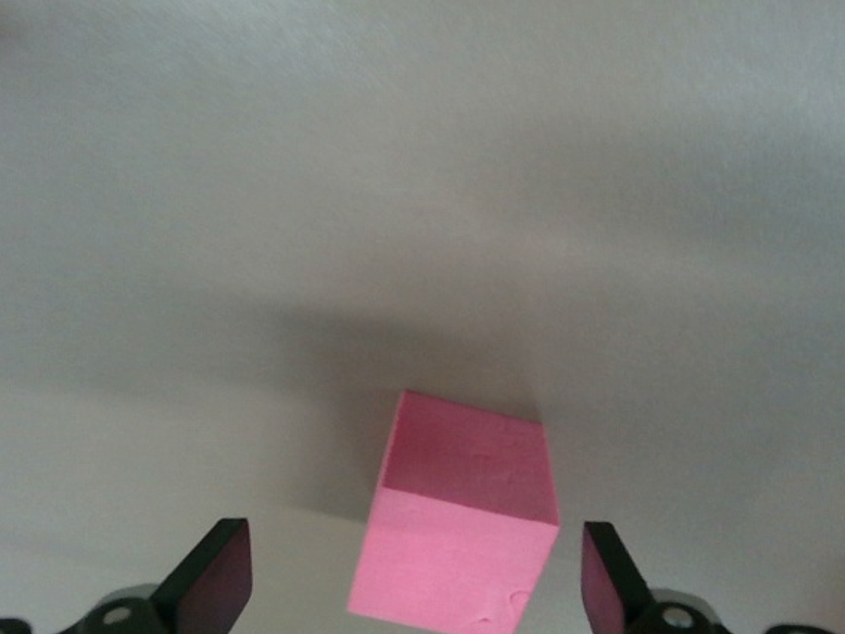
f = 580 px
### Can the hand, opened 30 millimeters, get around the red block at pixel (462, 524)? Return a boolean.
false

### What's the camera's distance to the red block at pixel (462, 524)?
18 centimeters, roughly.

